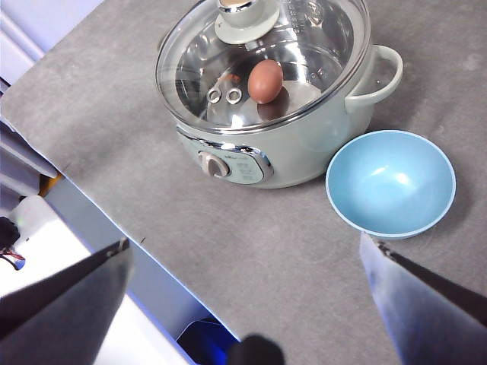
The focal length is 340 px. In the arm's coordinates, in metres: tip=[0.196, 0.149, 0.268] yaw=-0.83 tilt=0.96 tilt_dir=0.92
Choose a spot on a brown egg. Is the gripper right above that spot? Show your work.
Brown egg: at (264, 85)
Where the gripper would land: (310, 341)
Gap right in the picture ≈ -0.023 m
Gap up in the picture ≈ 0.271 m
Picture right, in the arm's axes = (cos(yaw), sin(yaw)) = (cos(-0.83), sin(-0.83)) = (0.675, -0.738)
Picture up, in the arm's axes = (-sin(yaw), cos(yaw)) = (0.738, 0.675)
Move = gap right × picture right + gap up × picture up = -0.023 × (0.675, -0.738) + 0.271 × (0.738, 0.675) = (0.184, 0.200) m
New position = tip + move = (0.196, 0.149) + (0.184, 0.200) = (0.380, 0.349) m
Distance to move = √(0.184² + 0.200²) = 0.272 m
Lined up (within 0.02 m)? 0.272 ≥ 0.02, so no
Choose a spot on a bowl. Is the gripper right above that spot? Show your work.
Bowl: at (391, 184)
Where the gripper would land: (310, 341)
Gap right in the picture ≈ 0.106 m
Gap up in the picture ≈ 0.155 m
Picture right, in the arm's axes = (cos(yaw), sin(yaw)) = (cos(-0.83), sin(-0.83)) = (0.675, -0.738)
Picture up, in the arm's axes = (-sin(yaw), cos(yaw)) = (0.738, 0.675)
Move = gap right × picture right + gap up × picture up = 0.106 × (0.675, -0.738) + 0.155 × (0.738, 0.675) = (0.186, 0.026) m
New position = tip + move = (0.196, 0.149) + (0.186, 0.026) = (0.382, 0.175) m
Distance to move = √(0.186² + 0.026²) = 0.188 m
Lined up (within 0.02 m)? 0.188 ≥ 0.02, so no
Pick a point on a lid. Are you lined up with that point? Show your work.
Lid: at (316, 38)
Where the gripper would land: (310, 341)
Gap right in the picture ≈ 0.047 m
Gap up in the picture ≈ 0.333 m
Picture right, in the arm's axes = (cos(yaw), sin(yaw)) = (cos(-0.83), sin(-0.83)) = (0.675, -0.738)
Picture up, in the arm's axes = (-sin(yaw), cos(yaw)) = (0.738, 0.675)
Move = gap right × picture right + gap up × picture up = 0.047 × (0.675, -0.738) + 0.333 × (0.738, 0.675) = (0.277, 0.190) m
New position = tip + move = (0.196, 0.149) + (0.277, 0.190) = (0.473, 0.339) m
Distance to move = √(0.277² + 0.190²) = 0.336 m
Lined up (within 0.02 m)? 0.336 ≥ 0.02, so no
